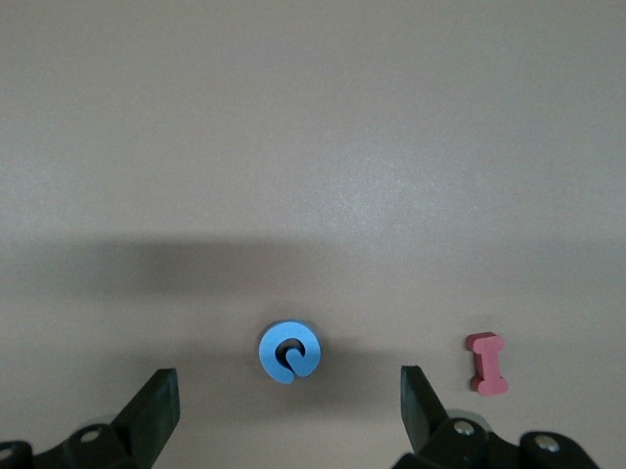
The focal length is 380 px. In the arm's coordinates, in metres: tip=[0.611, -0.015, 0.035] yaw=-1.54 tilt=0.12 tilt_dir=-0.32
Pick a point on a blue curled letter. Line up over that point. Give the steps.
Blue curled letter: at (290, 352)
Spot straight below the gripper: (290, 350)
Error right in the image ≈ 0.000 m
Error up in the image ≈ 0.000 m
Image right, in the arm's axes = (cos(yaw), sin(yaw)) = (cos(-1.54), sin(-1.54)) = (0.031, -1.000)
Image up, in the arm's axes = (-sin(yaw), cos(yaw)) = (1.000, 0.031)
Move = error right · image right + error up · image up = 0.000 · (0.031, -1.000) + 0.000 · (1.000, 0.031) = (0.000, 0.000) m
Goal = tip + move = (0.611, -0.015) + (0.000, 0.000) = (0.611, -0.015) m
Distance to move = √(0.000² + 0.000²) = 0.000 m
Lined up to begin with (within 0.02 m)? 0.000 < 0.02, so yes
